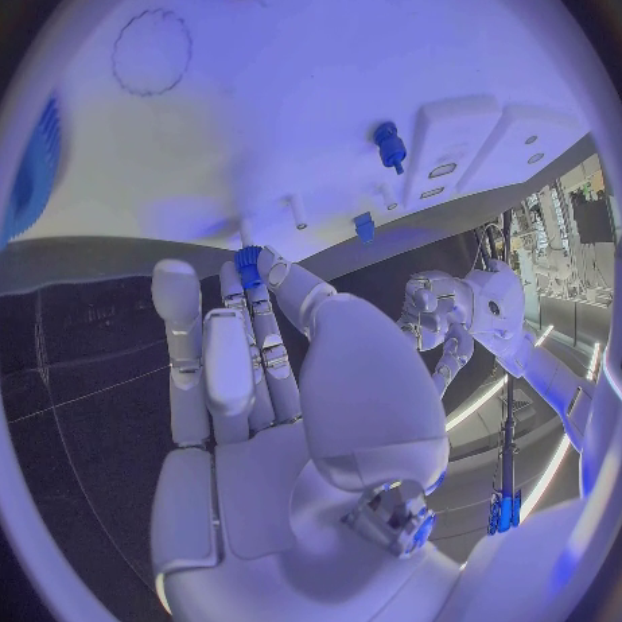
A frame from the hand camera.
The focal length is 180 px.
Which is at less depth: the point at (160, 233) or the point at (156, 326)?

The point at (160, 233)

What's the depth to the point at (173, 177)?

0.059 meters

The point at (350, 206) is how far from the camera?

0.157 meters

